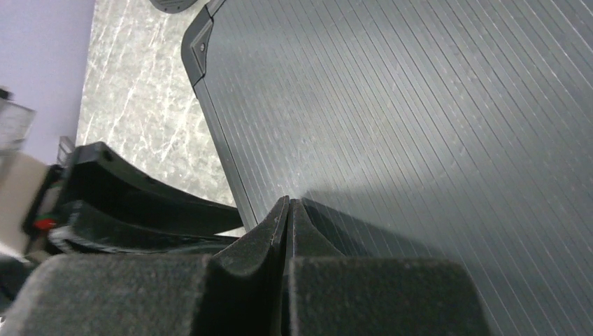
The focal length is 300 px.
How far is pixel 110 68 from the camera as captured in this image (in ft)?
1.630

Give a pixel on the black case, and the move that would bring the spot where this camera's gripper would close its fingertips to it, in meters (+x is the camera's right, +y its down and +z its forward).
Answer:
[419, 105], offset (0.050, -0.042, -0.035)

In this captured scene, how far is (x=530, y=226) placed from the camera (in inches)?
3.72

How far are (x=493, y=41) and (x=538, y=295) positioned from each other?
84mm

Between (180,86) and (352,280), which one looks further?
(180,86)

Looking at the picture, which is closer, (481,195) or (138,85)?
(481,195)

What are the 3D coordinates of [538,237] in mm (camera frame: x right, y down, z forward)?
(74, 22, 93)

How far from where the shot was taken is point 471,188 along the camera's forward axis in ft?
0.342

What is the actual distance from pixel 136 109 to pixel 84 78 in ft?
0.898

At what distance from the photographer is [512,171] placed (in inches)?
3.83

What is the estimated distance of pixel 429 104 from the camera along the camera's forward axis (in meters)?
0.113

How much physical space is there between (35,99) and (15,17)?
141 mm

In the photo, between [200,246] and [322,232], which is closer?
[322,232]

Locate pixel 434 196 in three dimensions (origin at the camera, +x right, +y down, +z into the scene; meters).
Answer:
(0.049, 0.011, 0.111)

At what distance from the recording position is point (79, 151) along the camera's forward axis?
18.6 centimetres

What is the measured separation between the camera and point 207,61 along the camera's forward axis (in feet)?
0.626

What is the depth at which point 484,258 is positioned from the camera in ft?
0.335

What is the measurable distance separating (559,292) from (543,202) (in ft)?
0.091
